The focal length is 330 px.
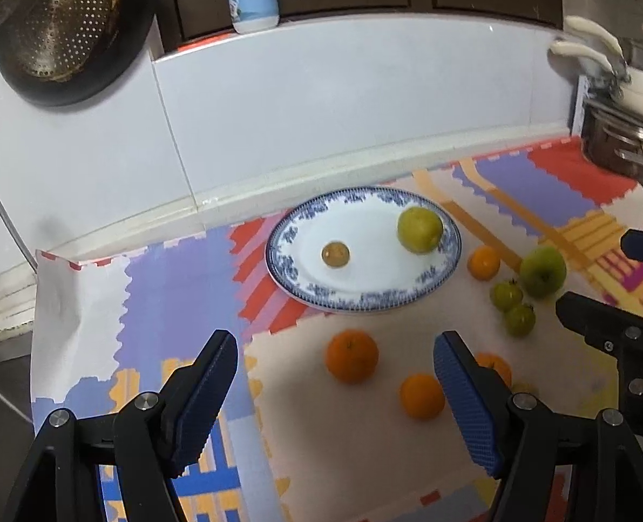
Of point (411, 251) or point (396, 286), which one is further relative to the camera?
point (411, 251)

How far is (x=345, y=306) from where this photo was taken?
29.9 centimetres

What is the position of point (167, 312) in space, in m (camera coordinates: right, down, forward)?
(-0.172, 0.058, 0.341)

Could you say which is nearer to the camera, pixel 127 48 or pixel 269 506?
pixel 269 506

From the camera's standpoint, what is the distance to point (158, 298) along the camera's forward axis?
0.360 m

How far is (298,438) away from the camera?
0.725 feet

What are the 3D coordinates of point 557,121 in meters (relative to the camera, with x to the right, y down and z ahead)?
(0.477, -0.281, 0.503)

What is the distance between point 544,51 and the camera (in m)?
0.402

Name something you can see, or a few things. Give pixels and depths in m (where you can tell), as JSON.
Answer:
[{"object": "larger orange", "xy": [351, 356], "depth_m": 0.237}, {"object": "blue-and-white patterned plate", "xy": [285, 269], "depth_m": 0.351}, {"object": "small brownish fruit", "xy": [335, 254], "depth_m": 0.343}, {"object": "multicoloured mat", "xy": [167, 304], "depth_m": 0.350}, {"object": "yellow-green apple", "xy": [419, 229], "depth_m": 0.330}, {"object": "strainer", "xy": [64, 24]}]

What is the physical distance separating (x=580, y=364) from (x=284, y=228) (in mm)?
357

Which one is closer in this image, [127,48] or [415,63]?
[127,48]

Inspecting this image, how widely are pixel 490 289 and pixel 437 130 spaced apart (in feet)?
0.916

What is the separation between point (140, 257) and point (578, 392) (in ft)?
1.690

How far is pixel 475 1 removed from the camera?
388 mm

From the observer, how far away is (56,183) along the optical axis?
1.104ft

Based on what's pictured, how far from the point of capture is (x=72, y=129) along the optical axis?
306mm

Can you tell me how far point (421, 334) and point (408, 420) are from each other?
3.22 inches

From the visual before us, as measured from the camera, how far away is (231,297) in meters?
0.346
